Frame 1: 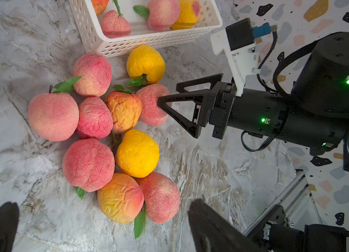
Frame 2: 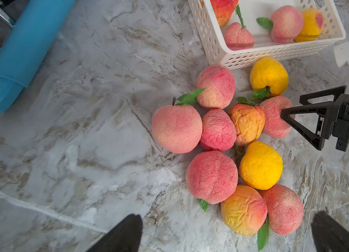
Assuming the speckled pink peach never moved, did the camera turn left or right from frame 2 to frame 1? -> Right
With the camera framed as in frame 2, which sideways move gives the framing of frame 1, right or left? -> Right
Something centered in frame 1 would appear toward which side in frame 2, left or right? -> Right
